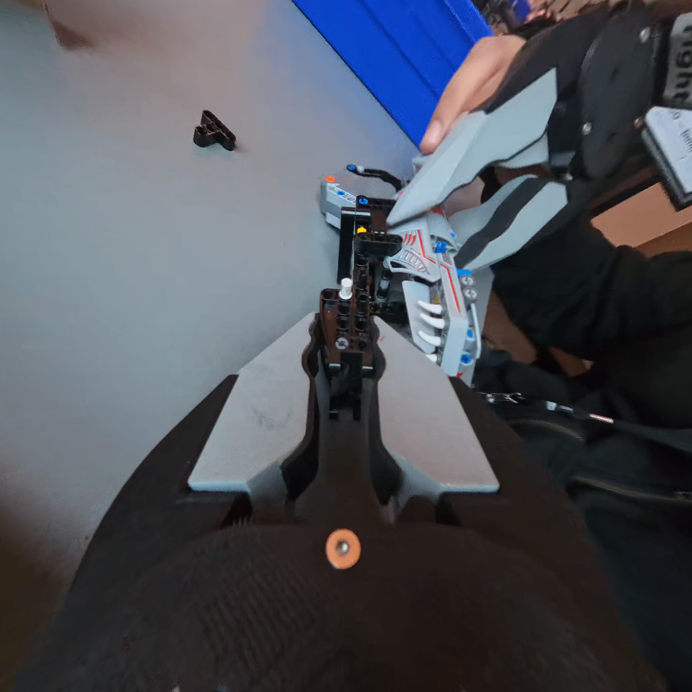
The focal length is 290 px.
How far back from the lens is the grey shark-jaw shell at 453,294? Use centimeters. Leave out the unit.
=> 12.8
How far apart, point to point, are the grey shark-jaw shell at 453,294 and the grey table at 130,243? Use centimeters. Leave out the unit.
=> 15.1
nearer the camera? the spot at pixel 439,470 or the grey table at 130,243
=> spot at pixel 439,470
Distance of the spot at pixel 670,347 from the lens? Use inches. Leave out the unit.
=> 11.1
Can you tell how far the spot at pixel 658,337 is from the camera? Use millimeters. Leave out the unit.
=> 302
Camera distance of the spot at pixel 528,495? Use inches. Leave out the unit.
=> 2.4
